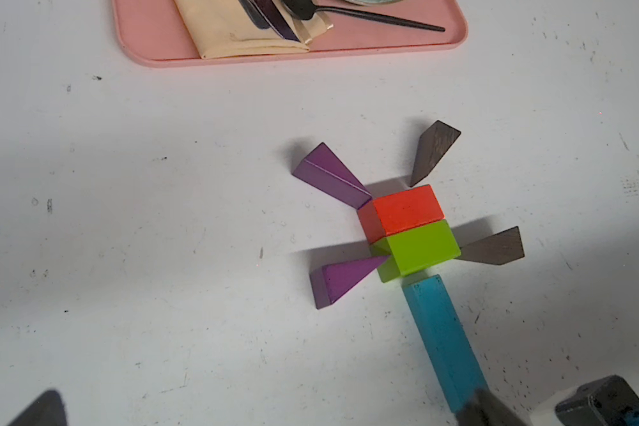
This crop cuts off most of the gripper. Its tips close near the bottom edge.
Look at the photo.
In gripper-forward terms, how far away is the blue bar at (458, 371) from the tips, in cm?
15.9cm

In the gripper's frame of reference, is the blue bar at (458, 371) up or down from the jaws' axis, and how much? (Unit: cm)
18.6cm down

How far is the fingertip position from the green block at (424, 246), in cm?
27.7cm

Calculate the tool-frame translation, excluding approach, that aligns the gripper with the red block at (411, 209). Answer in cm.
12.2cm to the right, 10.1cm down

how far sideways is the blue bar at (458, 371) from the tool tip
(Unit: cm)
14.6cm to the right

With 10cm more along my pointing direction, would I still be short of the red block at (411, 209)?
yep

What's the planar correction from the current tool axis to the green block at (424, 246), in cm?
12.8cm to the right, 12.0cm down

